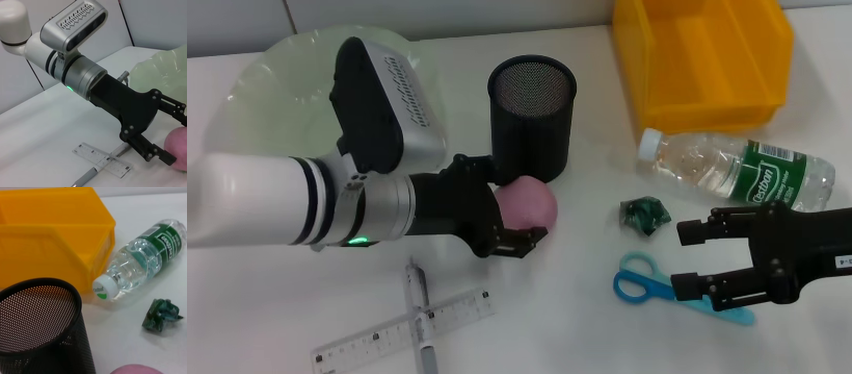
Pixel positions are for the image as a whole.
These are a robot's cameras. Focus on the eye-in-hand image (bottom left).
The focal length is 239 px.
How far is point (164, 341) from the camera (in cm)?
26.8
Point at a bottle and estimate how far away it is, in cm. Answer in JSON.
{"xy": [143, 264], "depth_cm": 31.9}
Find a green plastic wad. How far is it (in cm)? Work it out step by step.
Position in the image: (160, 314)
Edges: (141, 325), (174, 304)
Size in the image = sqrt((174 - 141)**2 + (325 - 304)**2) = 39 px
Physical size ~ 4.4 cm
Distance from the camera = focal length * physical size / size in the image = 239 * 4.4 / 39 = 27.0 cm
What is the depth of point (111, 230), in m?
0.382
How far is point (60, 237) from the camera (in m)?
0.282
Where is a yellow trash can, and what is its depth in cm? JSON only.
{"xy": [37, 244], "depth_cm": 29.9}
